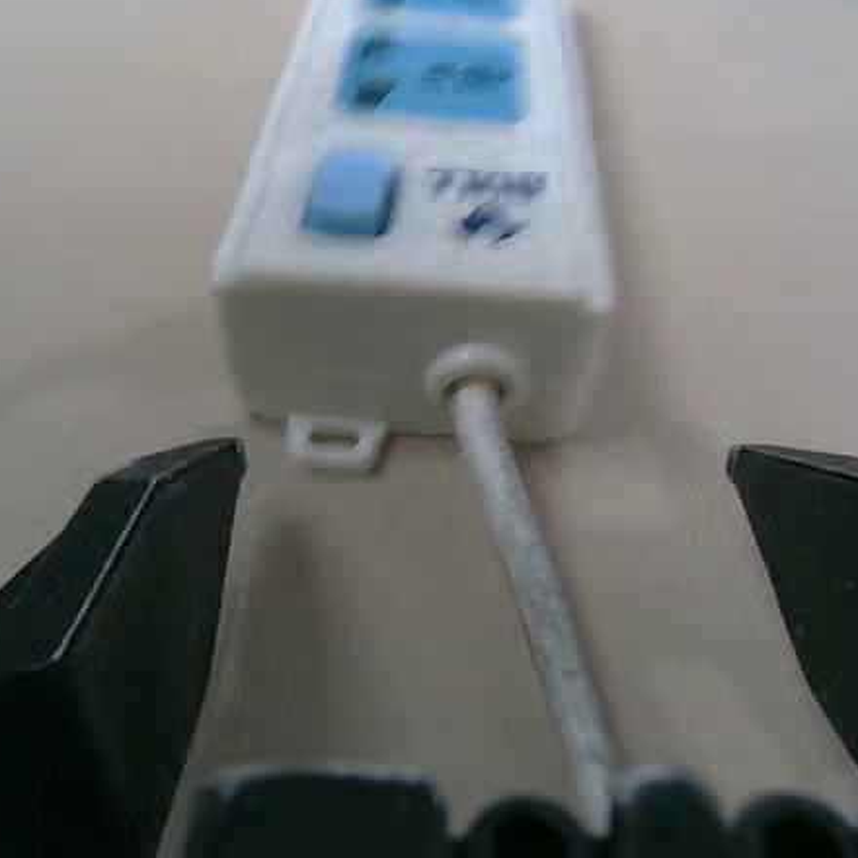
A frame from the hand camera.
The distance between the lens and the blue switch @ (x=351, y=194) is 0.11m.
